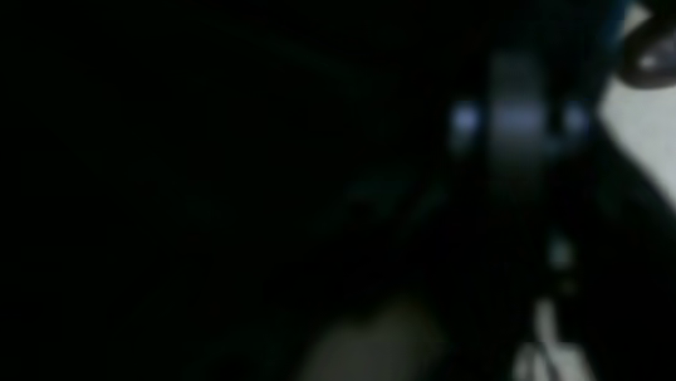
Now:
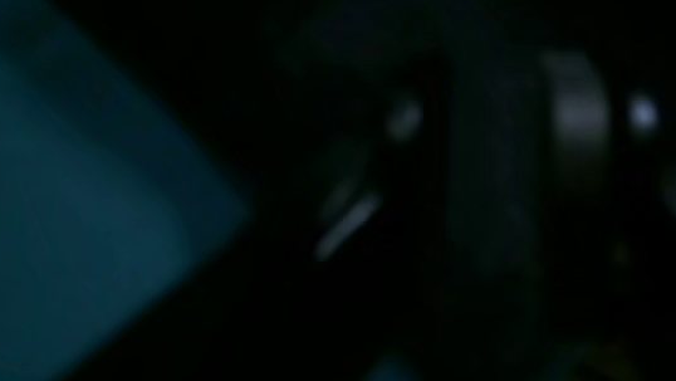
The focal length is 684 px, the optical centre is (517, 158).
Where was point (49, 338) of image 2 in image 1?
out of view
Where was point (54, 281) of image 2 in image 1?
out of view
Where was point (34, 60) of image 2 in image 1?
out of view
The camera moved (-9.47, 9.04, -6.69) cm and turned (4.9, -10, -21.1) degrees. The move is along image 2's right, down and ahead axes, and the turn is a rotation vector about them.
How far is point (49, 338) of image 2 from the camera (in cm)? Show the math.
In image 1: out of view, so can't triangulate
Estimated depth ≈ 16.0 cm
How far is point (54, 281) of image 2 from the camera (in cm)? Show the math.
In image 1: out of view, so can't triangulate
Estimated depth ≈ 16.1 cm
